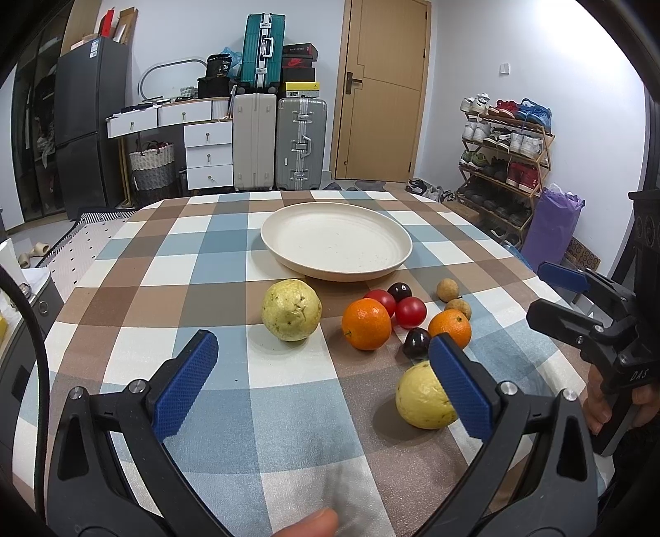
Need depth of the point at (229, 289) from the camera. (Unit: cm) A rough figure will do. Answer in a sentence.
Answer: The point at (229, 289) sits about 25 centimetres away.
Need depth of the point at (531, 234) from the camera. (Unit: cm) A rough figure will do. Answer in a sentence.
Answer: The point at (531, 234) sits about 108 centimetres away.
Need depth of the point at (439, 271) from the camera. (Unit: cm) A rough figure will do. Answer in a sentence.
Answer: The point at (439, 271) sits about 32 centimetres away.
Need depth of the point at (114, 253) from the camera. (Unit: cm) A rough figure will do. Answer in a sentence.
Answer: The point at (114, 253) sits about 28 centimetres away.
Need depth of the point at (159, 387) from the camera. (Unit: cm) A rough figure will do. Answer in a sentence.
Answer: The point at (159, 387) sits about 6 centimetres away.
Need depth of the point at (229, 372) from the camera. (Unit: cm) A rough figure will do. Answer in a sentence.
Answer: The point at (229, 372) sits about 17 centimetres away.
